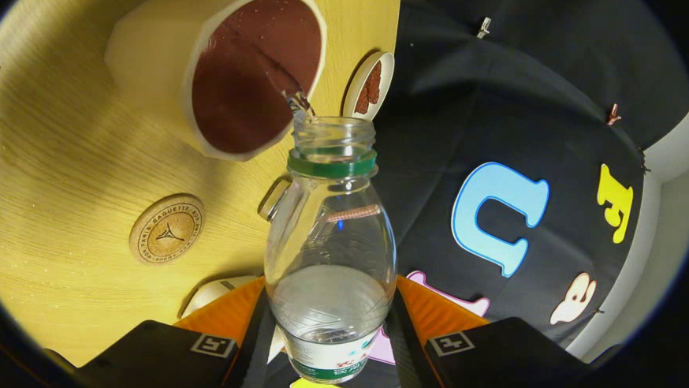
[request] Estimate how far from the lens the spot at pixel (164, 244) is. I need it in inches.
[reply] Maybe 8.8 inches.
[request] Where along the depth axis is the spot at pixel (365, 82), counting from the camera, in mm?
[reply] About 445 millimeters from the camera.
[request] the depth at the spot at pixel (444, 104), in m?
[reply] About 0.757 meters from the camera.
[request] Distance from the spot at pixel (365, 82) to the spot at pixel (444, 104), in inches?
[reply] That's roughly 17.2 inches.
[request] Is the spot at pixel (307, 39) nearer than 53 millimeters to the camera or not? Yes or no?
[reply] No
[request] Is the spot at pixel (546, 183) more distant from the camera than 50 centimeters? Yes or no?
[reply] Yes
